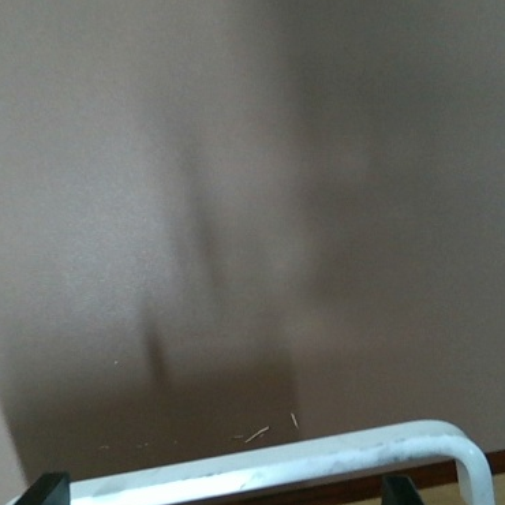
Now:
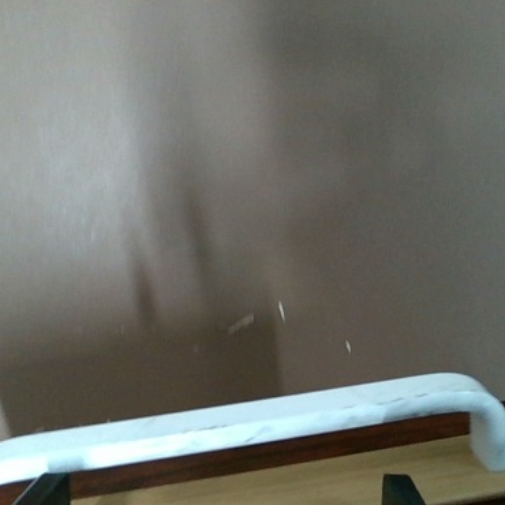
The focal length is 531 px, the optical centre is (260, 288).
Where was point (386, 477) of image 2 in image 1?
on the gripper
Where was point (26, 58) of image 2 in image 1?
[53, 212]
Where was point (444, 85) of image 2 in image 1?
[430, 206]
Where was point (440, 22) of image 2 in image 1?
[420, 152]
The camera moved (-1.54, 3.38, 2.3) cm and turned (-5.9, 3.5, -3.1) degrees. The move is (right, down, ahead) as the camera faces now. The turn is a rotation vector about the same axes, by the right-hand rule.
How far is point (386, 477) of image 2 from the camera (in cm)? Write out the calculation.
Match in image 1: it moves with the camera, so can't triangulate
Estimated depth ≈ 14.3 cm
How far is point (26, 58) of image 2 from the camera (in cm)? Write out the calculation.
Match in image 1: (53, 212)
Lens distortion: small
With the camera's turn undone = (53, 212) rotated by (5.9, -3.5, 3.1) degrees = (16, 140)
Shift in y = 140 − 58 = 82 px
Pixels from centre = 140 − 288 = -148 px
Depth = (focal length × move down − pixels from centre × move ahead) / shift = (531 × 3.38 − (-148) × 2.3) / 82 = (1794.78 − (-340.4)) / 82 = 2135.18 / 82 = 26.0 cm
